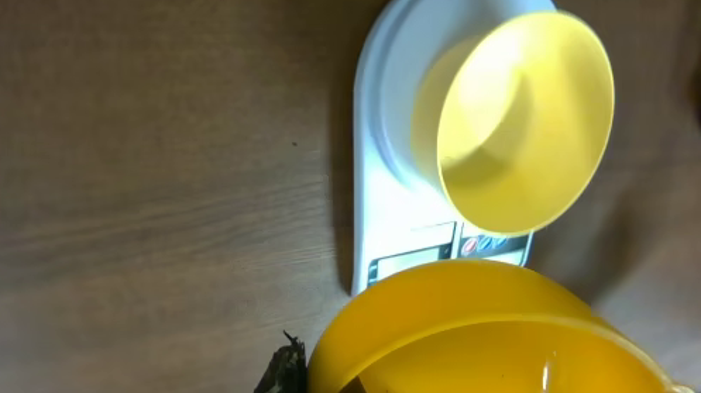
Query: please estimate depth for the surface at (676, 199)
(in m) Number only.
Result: 0.468
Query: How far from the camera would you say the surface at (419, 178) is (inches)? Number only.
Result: 11.1
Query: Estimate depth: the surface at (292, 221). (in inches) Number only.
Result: 11.6
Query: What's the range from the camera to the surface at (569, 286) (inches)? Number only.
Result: 17.1
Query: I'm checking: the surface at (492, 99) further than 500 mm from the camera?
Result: No
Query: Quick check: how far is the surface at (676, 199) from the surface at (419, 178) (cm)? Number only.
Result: 33.5
